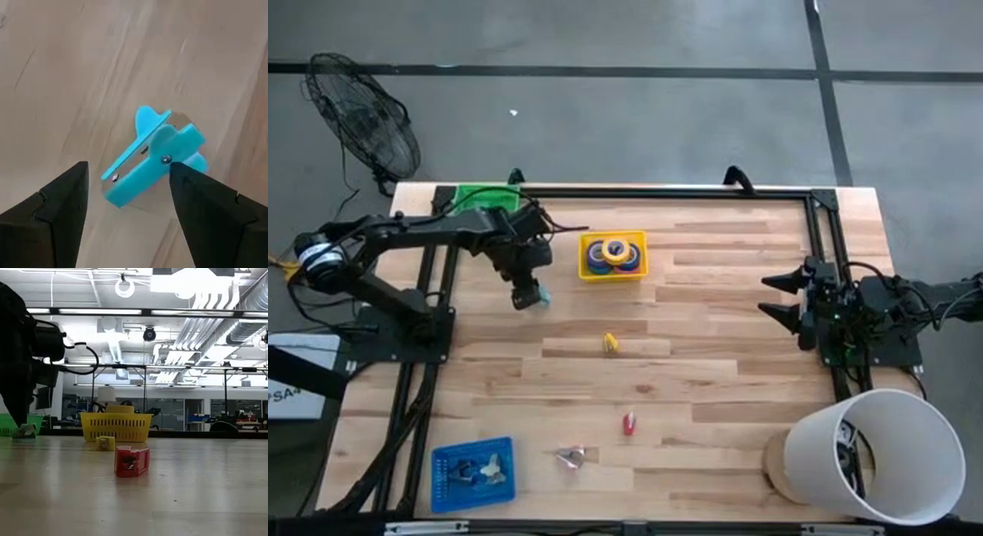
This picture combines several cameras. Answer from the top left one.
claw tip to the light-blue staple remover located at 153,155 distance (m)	0.014
